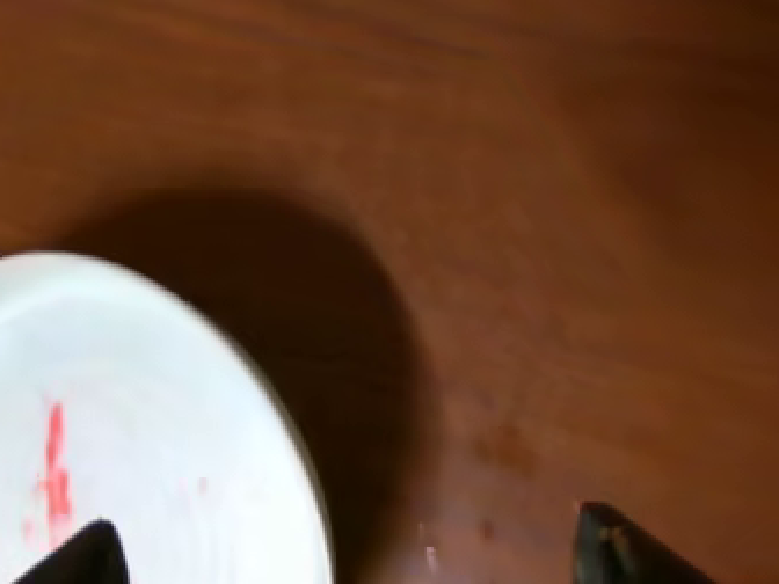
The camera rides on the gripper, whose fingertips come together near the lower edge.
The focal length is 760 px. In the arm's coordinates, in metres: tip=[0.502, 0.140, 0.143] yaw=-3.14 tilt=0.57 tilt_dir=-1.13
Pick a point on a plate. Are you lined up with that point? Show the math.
Plate: at (70, 409)
Spot straight below the gripper: (454, 445)
Gap right in the image: about -0.132 m
Gap up in the image: about 0.009 m
Image right, in the arm's axes = (cos(yaw), sin(yaw)) = (cos(-3.14), sin(-3.14)) = (-1.000, -0.002)
Image up, in the arm's axes = (-sin(yaw), cos(yaw)) = (0.002, -1.000)
Move = gap right * image right + gap up * image up = -0.132 * (-1.000, -0.002) + 0.009 * (0.002, -1.000) = (0.132, -0.009) m
Goal = tip + move = (0.502, 0.140) + (0.132, -0.009) = (0.634, 0.131) m
Length of the move = sqrt(0.132^2 + (-0.009)^2) = 0.132 m
Lined up (within 0.02 m)? 0.132 >= 0.02, so no
